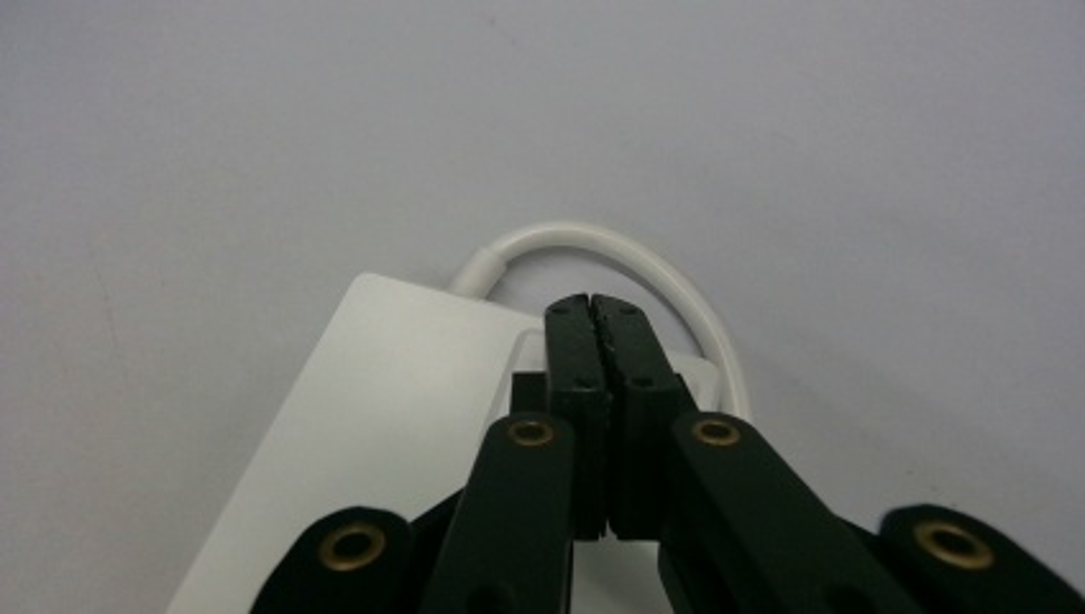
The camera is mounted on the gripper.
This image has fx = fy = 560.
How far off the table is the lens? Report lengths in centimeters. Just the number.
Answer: 13.0
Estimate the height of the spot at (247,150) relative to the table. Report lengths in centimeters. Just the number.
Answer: 0.0
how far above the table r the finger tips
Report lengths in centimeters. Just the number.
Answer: 2.9
